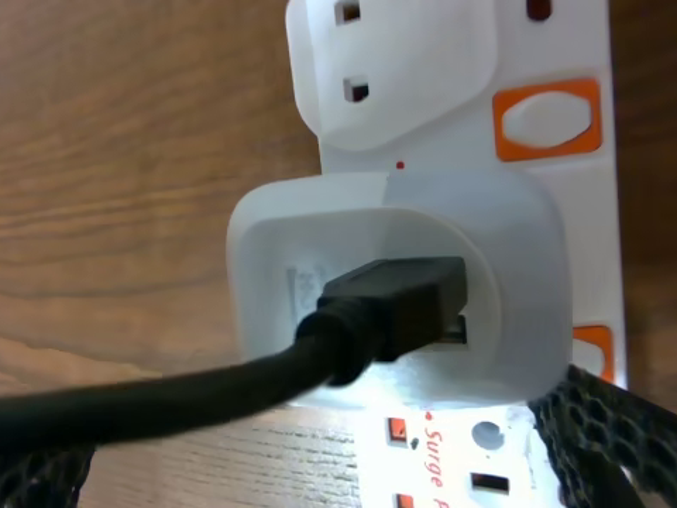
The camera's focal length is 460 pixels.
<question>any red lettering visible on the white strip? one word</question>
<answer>Yes</answer>
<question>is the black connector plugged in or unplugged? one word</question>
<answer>Plugged</answer>
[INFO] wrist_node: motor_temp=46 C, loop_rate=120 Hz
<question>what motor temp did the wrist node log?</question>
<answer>The wrist node logged a motor temp of 46 C.</answer>
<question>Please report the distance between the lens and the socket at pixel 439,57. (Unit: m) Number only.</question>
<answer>0.102</answer>
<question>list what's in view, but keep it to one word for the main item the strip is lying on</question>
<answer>Table</answer>
